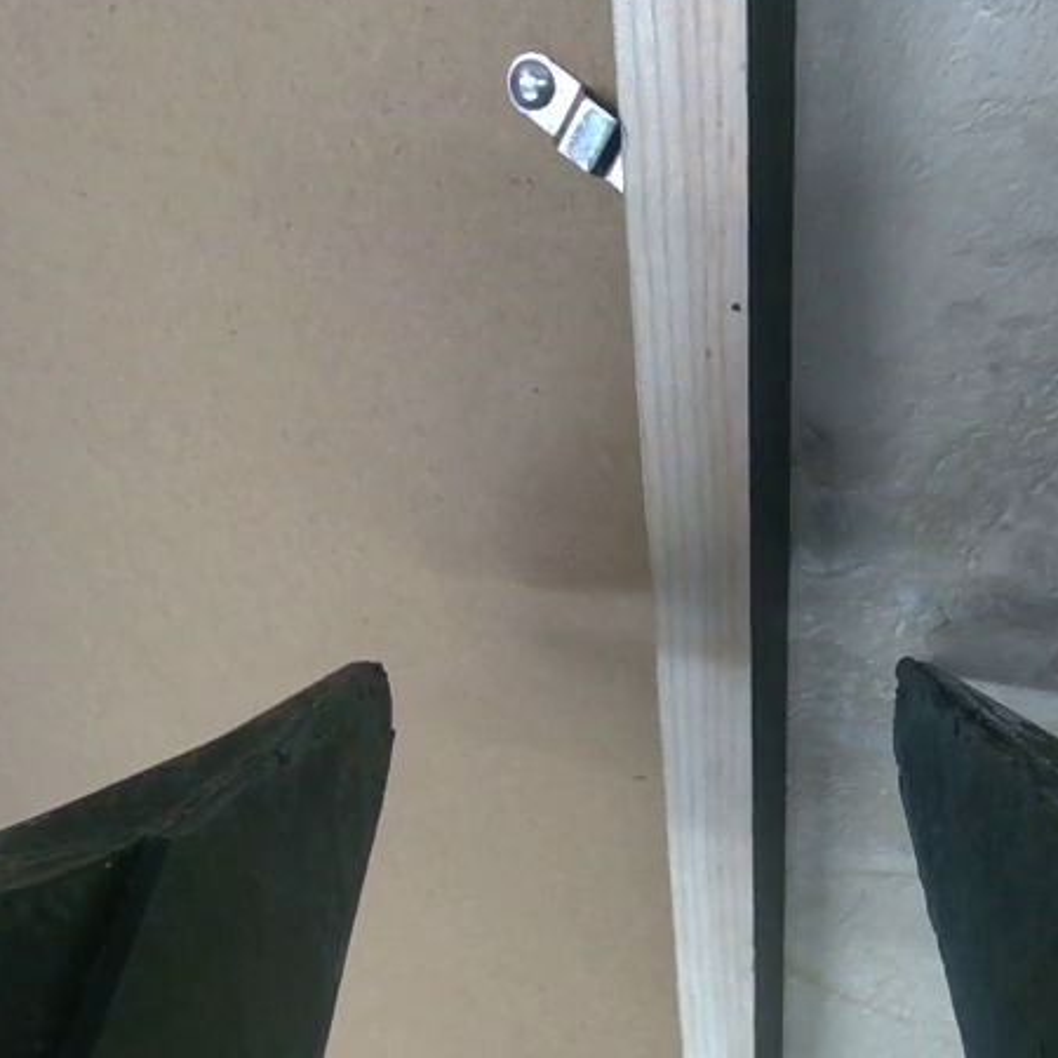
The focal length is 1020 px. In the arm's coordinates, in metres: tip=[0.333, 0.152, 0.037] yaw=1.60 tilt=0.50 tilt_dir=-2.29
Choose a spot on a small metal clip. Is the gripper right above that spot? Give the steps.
Small metal clip: at (553, 99)
Where the gripper would land: (656, 661)
Gap right in the picture ≈ -0.018 m
Gap up in the picture ≈ 0.078 m
Picture right, in the arm's axes = (cos(yaw), sin(yaw)) = (cos(1.60), sin(1.60)) = (-0.029, 1.000)
Picture up, in the arm's axes = (-sin(yaw), cos(yaw)) = (-1.000, -0.029)
Move = gap right * picture right + gap up * picture up = -0.018 * (-0.029, 1.000) + 0.078 * (-1.000, -0.029) = (-0.077, -0.020) m
Goal = tip + move = (0.333, 0.152) + (-0.077, -0.020) = (0.256, 0.132) m
Distance to move = sqrt((-0.077)^2 + (-0.020)^2) = 0.080 m
Lined up (within 0.02 m)? 0.080 >= 0.02, so no
